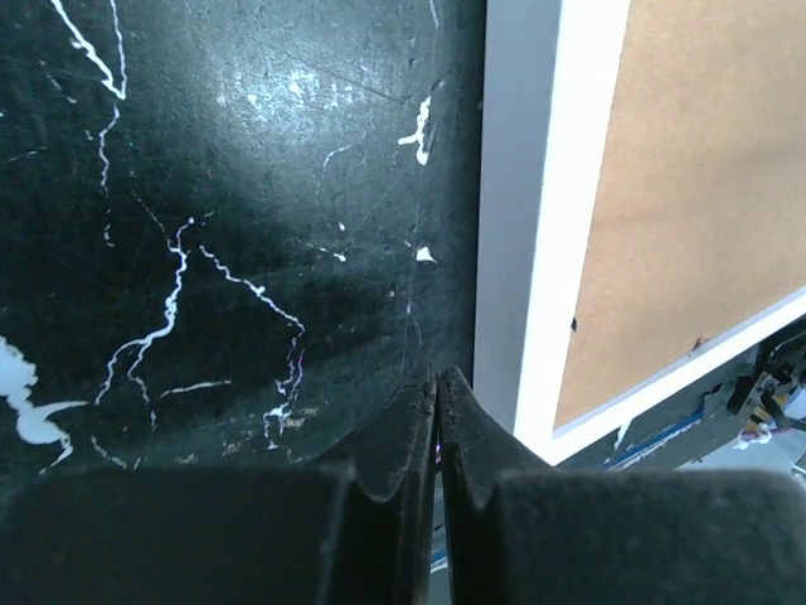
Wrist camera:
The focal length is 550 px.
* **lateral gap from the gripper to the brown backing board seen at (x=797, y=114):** right by 134 mm
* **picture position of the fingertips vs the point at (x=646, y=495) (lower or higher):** higher
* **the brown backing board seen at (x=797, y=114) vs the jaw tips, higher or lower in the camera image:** higher
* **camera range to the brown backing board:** 202 mm
